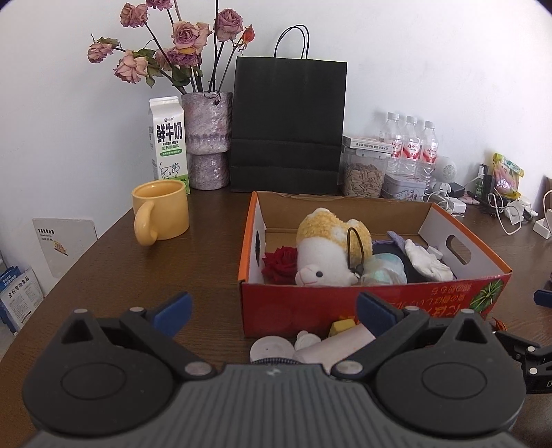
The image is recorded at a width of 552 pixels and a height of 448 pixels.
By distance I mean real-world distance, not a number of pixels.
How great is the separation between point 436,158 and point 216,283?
0.691 m

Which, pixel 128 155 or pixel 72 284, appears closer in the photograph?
pixel 72 284

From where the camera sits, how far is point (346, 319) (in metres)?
0.222

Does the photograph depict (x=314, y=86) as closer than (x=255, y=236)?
No

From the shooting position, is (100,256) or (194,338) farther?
(100,256)

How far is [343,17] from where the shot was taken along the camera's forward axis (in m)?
0.497

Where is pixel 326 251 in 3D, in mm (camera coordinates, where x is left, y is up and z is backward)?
(-56, -22, -272)

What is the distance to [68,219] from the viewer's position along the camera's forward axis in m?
0.775

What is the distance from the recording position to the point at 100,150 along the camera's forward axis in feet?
2.184

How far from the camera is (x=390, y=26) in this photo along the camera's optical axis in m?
0.496

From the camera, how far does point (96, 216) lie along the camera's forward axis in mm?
773

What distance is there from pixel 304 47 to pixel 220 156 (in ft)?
1.193

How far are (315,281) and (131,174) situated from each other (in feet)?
2.313

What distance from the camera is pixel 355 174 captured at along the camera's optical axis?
0.587 m

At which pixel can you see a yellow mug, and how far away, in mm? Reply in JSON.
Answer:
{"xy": [160, 210], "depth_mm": 370}

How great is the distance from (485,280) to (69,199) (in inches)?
45.36

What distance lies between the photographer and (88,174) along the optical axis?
70.1 centimetres

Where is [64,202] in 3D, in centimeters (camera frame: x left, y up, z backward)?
(80.8, 10.5, -74.6)
